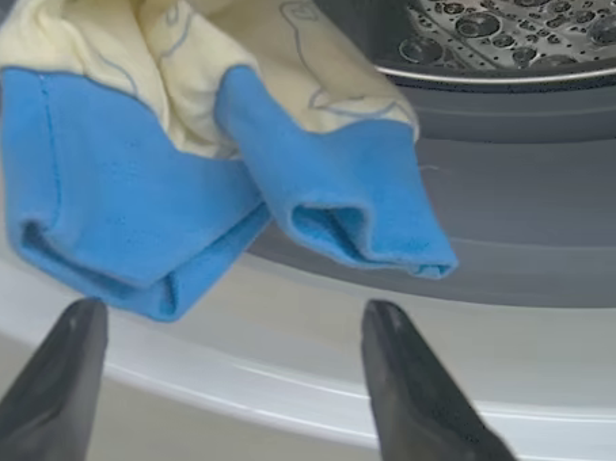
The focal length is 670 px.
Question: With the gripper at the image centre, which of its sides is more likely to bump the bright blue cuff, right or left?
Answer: left

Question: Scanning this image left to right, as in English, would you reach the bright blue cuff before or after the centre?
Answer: before

